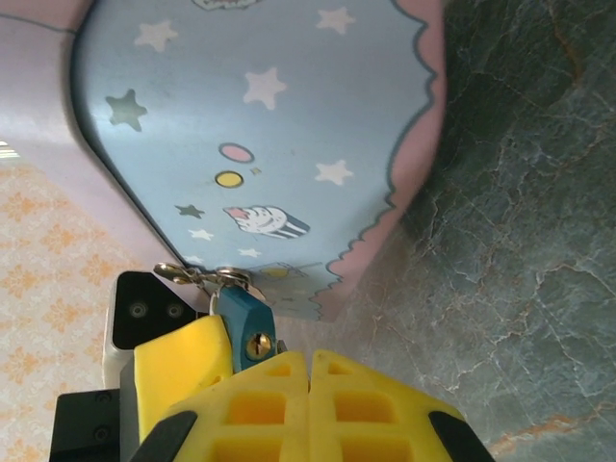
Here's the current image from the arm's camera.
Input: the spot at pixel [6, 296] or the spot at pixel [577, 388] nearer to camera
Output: the spot at pixel [577, 388]
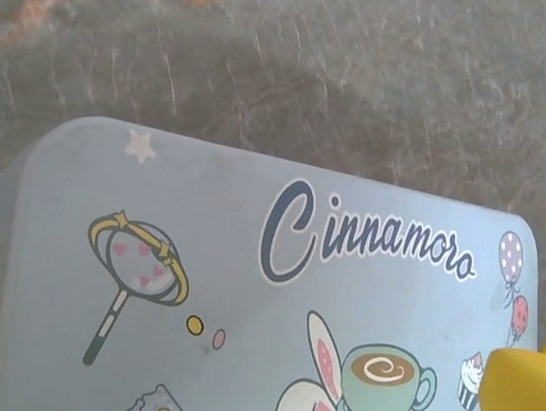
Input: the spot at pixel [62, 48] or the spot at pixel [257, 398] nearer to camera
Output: the spot at pixel [257, 398]
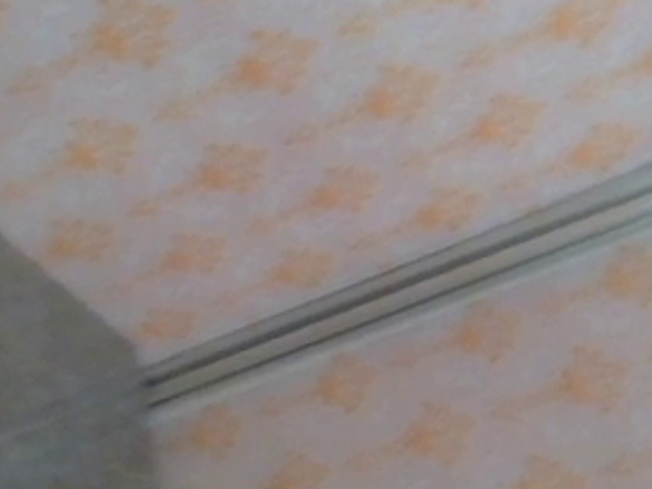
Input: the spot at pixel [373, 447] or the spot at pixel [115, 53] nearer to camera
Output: the spot at pixel [115, 53]
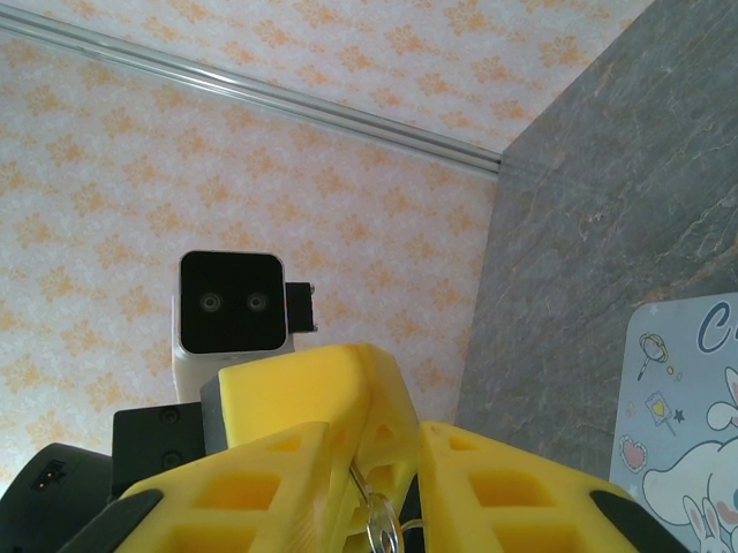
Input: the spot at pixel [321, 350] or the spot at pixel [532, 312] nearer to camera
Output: the spot at pixel [321, 350]
